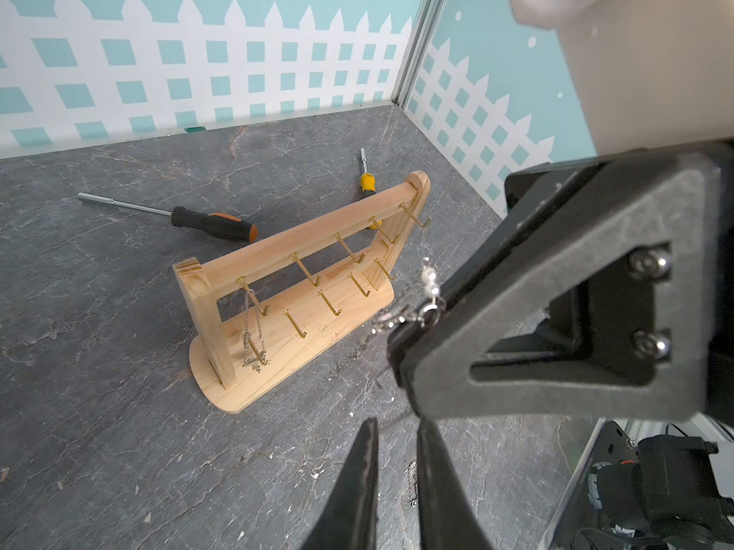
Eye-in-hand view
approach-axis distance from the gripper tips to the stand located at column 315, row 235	6.4 inches.
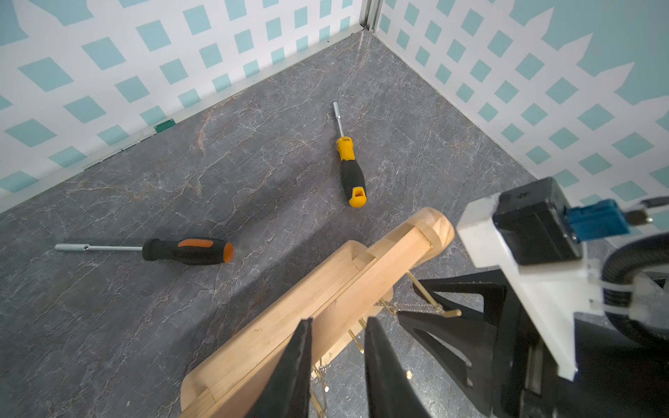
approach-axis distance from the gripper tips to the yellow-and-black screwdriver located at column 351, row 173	10.3 inches.
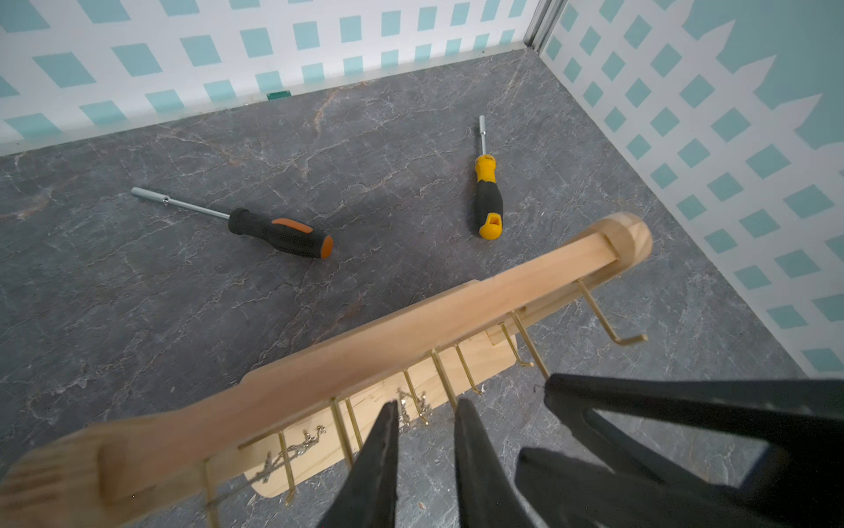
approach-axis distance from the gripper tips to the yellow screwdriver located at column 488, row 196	11.0 inches.
